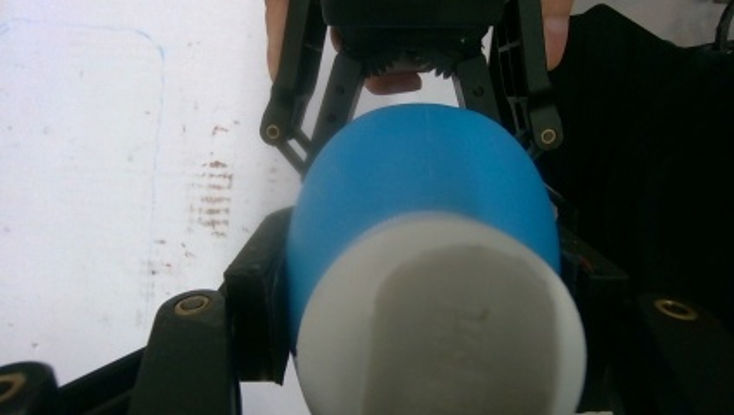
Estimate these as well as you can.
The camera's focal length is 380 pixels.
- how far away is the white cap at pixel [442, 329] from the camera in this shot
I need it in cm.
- 5.7 cm
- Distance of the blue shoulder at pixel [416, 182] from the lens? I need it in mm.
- 69 mm
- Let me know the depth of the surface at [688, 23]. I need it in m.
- 0.888 m
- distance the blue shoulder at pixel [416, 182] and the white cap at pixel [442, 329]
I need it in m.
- 0.026 m
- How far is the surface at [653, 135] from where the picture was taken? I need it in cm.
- 39.1 cm
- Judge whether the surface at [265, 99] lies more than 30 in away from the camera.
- nope
